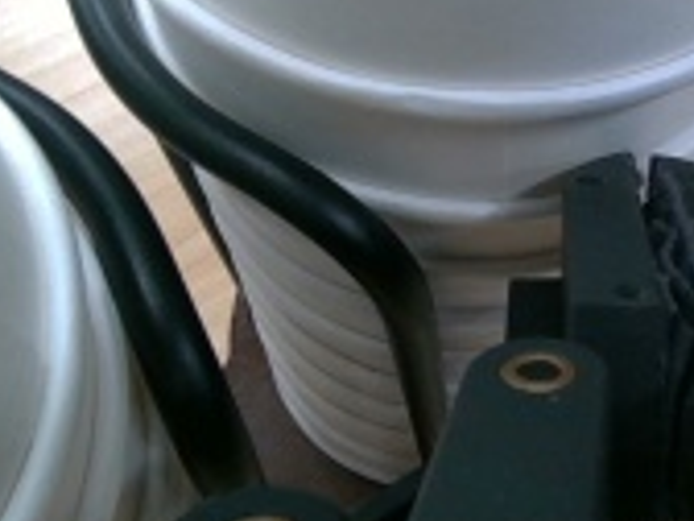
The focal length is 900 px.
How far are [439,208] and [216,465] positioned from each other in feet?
0.11

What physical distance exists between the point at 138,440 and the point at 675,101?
2.46 inches

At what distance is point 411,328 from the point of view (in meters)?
0.10

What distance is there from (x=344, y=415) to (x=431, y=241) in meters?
0.09

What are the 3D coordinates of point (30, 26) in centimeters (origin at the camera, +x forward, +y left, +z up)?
(29.3, 9.2, 7.0)

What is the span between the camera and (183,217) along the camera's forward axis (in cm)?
25.3

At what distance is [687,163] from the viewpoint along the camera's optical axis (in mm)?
94

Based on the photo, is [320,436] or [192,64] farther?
[320,436]

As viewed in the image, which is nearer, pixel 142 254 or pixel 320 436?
pixel 142 254

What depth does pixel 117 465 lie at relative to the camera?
89mm

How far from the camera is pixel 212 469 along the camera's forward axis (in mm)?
96

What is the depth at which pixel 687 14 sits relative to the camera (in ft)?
0.28

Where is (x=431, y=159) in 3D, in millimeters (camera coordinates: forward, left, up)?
(99, -10, 11)

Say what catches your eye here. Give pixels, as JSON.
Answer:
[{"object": "black wire ring", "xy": [274, 171]}]

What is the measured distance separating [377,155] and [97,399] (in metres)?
0.04

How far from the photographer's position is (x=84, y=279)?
8.9 cm

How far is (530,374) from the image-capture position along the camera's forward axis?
74 millimetres

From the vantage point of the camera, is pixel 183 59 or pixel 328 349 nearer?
pixel 183 59
